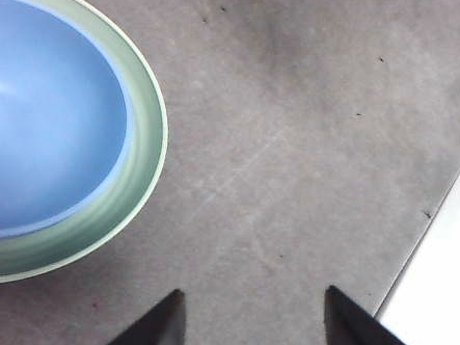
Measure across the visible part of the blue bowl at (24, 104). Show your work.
Real span ≈ 12.6 cm
Edges: (23, 0), (23, 233)
Span in the image = 233 − 0 = 233 px
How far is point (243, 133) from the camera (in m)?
0.363
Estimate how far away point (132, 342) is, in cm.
9.3
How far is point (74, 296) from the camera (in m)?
0.270
